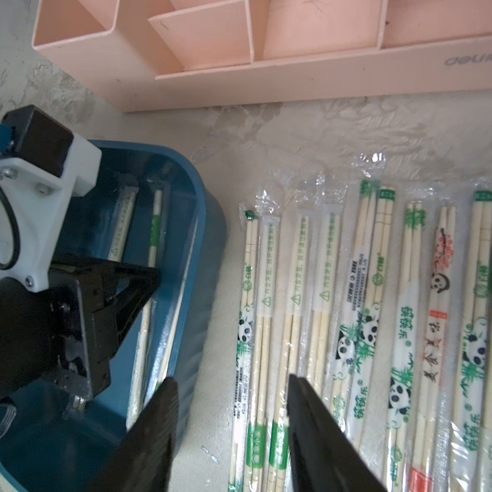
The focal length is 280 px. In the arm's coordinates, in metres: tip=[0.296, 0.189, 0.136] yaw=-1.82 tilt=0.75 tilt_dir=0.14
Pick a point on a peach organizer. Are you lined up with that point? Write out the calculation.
Peach organizer: pixel (157, 52)
Where the gripper would land if lowered straight down: (289, 353)
Offset right in the image ≈ -0.084 m
Offset up in the image ≈ 0.213 m
Image right, in the arm's axes = (cos(yaw), sin(yaw)) = (cos(-1.82), sin(-1.82)) = (-0.247, -0.969)
Image up, in the arm's axes = (-sin(yaw), cos(yaw)) = (0.969, -0.247)
Move = offset right × image right + offset up × image up = -0.084 × (-0.247, -0.969) + 0.213 × (0.969, -0.247) = (0.227, 0.029) m
Goal = tip + move = (0.296, 0.189) + (0.227, 0.029) = (0.523, 0.218) m
Distance to move = √(0.227² + 0.029²) = 0.229 m
Lined up (within 0.02 m)? 0.229 ≥ 0.02, so no
